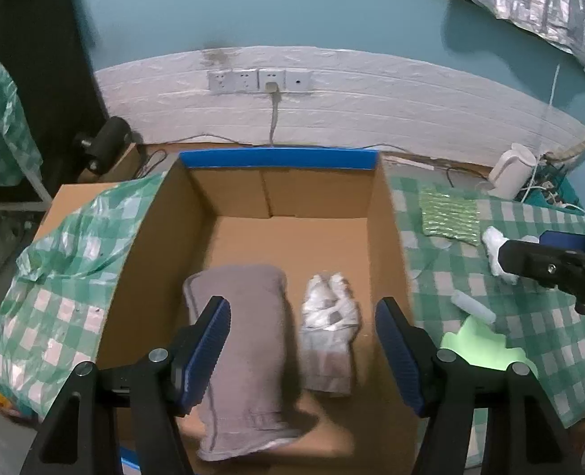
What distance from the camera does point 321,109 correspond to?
0.851 meters

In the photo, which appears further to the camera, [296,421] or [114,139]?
[114,139]

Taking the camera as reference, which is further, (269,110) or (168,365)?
(269,110)

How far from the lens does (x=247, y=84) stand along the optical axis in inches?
31.18

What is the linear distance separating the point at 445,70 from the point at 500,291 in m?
0.724

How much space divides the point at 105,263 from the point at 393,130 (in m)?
0.939

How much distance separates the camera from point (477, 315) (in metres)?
0.278

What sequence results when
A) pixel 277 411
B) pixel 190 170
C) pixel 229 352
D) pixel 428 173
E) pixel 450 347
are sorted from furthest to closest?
pixel 428 173 → pixel 190 170 → pixel 450 347 → pixel 229 352 → pixel 277 411

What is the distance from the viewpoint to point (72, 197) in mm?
384

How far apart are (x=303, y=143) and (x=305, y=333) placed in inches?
33.92

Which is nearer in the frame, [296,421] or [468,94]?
[296,421]

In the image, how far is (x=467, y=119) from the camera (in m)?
0.780

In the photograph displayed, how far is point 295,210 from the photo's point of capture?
34.9cm

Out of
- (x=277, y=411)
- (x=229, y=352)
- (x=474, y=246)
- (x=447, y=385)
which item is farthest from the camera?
(x=474, y=246)

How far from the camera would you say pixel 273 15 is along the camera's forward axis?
59.2 cm

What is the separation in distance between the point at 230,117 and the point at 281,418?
945mm

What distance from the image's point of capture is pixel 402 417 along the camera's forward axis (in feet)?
0.503

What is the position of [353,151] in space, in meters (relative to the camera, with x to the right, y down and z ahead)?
(0.061, -0.086, 0.261)

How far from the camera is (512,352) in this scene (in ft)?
0.821

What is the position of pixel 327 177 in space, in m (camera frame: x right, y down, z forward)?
(0.038, -0.066, 0.294)

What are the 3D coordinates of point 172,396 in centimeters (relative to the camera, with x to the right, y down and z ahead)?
(-3.4, 4.5, 6.3)

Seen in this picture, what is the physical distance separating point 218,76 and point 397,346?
3.046ft

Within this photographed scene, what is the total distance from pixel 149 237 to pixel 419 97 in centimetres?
89.0
